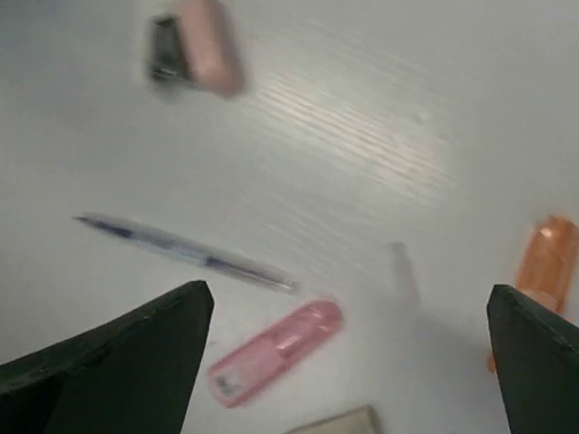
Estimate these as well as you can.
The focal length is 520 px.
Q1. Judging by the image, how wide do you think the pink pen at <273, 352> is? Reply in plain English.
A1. Edge to edge, the pink pen at <273, 352> spans 26 millimeters.

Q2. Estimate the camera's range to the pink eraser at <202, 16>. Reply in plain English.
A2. The photo places the pink eraser at <202, 16> at a depth of 288 millimeters.

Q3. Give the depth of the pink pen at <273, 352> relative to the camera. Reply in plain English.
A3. The estimated depth of the pink pen at <273, 352> from the camera is 297 millimeters.

